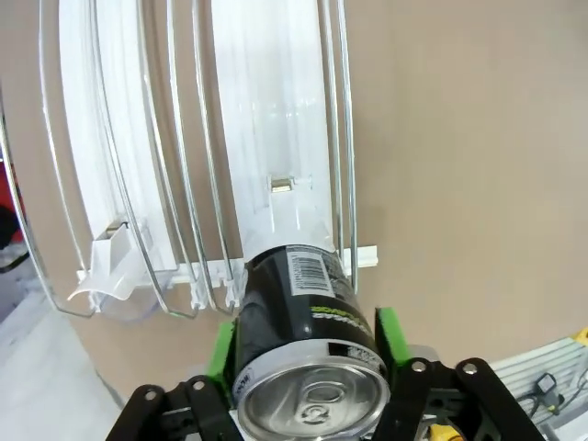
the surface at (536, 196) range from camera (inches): 9.2
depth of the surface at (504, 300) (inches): 11.0
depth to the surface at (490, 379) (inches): 3.5
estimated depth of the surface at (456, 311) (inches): 11.0
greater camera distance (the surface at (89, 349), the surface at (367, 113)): surface at (89, 349)
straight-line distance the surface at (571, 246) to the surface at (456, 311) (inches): 5.7
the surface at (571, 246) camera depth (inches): 10.2
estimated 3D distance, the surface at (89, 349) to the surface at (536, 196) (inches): 17.6
